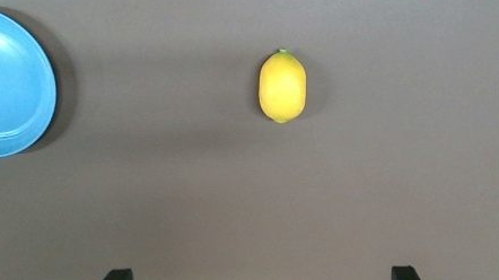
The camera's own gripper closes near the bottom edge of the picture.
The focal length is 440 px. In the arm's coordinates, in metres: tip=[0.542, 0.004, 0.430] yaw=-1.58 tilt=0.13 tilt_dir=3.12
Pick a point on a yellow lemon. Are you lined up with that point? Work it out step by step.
Yellow lemon: pixel (281, 93)
Going straight down, the gripper lands at: (281, 89)
Error right in the picture: about 0.001 m
Error up in the picture: about -0.005 m
Picture right, in the arm's axes = (cos(yaw), sin(yaw)) = (cos(-1.58), sin(-1.58)) = (-0.009, -1.000)
Picture up, in the arm's axes = (-sin(yaw), cos(yaw)) = (1.000, -0.009)
Move = error right * picture right + error up * picture up = 0.001 * (-0.009, -1.000) + (-0.005) * (1.000, -0.009) = (-0.005, -0.001) m
New position = tip + move = (0.542, 0.004) + (-0.005, -0.001) = (0.537, 0.003) m
Length of the move = sqrt((-0.005)^2 + (-0.001)^2) = 0.005 m
Lined up (within 0.02 m)? 0.005 < 0.02, so yes
